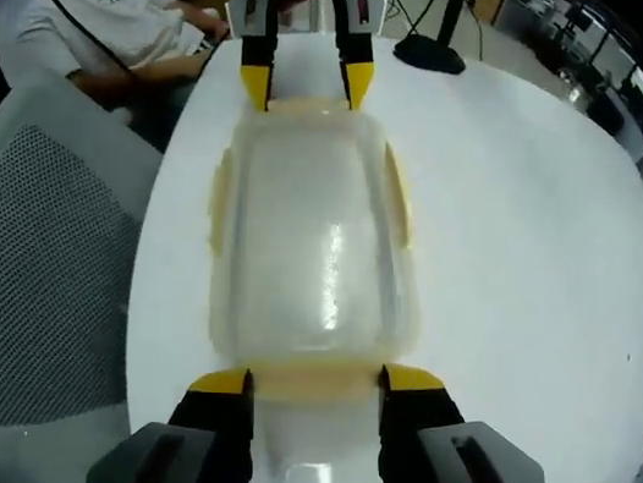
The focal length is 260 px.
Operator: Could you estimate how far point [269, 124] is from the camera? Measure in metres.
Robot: 0.195 metres.
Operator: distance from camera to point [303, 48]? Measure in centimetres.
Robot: Somewhere near 27.2 centimetres.
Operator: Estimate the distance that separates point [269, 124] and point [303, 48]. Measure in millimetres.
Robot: About 177 millimetres.
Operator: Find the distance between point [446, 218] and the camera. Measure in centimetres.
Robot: It's 18.5 centimetres away.
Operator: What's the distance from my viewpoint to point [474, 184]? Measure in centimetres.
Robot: About 20.0 centimetres.
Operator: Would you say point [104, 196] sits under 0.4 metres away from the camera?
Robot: Yep
